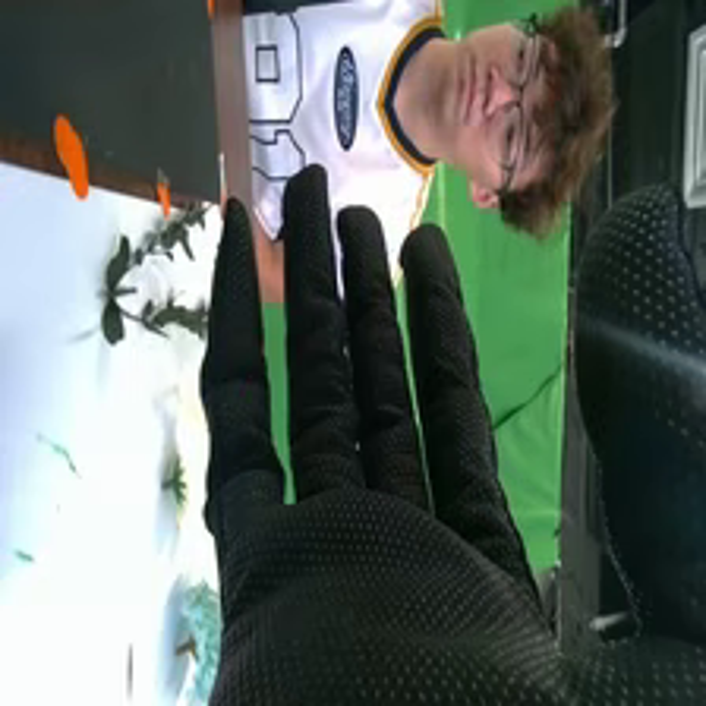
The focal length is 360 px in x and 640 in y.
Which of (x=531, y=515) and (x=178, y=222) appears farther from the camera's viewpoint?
(x=531, y=515)

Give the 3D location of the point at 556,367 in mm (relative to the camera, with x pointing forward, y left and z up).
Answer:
(1377, -776, -37)

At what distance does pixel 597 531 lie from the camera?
243.3 cm

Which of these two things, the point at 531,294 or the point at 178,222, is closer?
the point at 178,222

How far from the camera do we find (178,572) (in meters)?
0.24

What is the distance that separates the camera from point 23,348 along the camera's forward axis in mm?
138

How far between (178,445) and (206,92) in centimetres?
18.9

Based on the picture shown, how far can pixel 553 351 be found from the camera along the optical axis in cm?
137.9

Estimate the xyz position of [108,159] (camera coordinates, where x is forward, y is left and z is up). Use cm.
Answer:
(19.0, 13.4, 5.8)

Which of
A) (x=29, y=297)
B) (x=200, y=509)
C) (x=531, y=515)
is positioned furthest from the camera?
(x=531, y=515)

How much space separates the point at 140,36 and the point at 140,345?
4.39 inches

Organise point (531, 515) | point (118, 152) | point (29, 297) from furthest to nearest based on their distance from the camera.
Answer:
1. point (531, 515)
2. point (118, 152)
3. point (29, 297)

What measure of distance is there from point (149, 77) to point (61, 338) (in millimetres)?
126

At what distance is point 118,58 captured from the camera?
0.662 ft

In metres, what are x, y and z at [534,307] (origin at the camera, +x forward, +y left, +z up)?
(1.385, -0.694, 0.095)

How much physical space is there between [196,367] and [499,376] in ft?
4.22

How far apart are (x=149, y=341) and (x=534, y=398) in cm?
141.6

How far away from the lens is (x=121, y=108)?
0.20m

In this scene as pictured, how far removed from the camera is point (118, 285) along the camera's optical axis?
192mm

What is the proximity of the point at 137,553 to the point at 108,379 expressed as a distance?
5.9 centimetres

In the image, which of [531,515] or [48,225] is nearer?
[48,225]

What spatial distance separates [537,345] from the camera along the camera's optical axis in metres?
1.38

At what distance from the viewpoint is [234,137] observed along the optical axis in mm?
407
